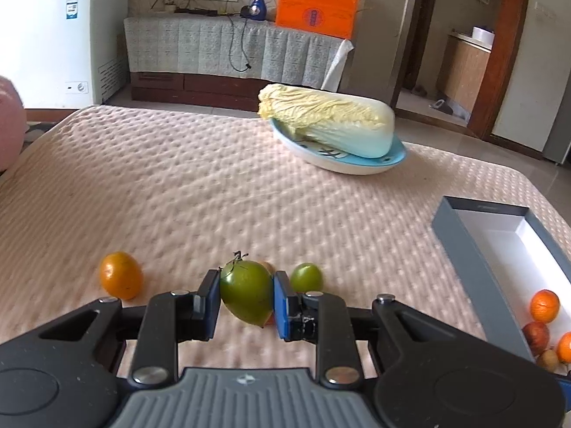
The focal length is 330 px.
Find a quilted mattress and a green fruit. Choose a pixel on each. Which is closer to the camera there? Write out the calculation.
Quilted mattress: pixel (176, 190), depth: about 34.9 cm
Green fruit: pixel (246, 282), depth: about 13.6 cm
Comparison: 13.6 < 34.9
Closer: green fruit
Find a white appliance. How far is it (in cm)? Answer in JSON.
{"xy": [51, 23], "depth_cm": 128.0}
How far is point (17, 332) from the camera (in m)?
0.181
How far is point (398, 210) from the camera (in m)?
0.368
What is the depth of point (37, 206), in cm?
29.6
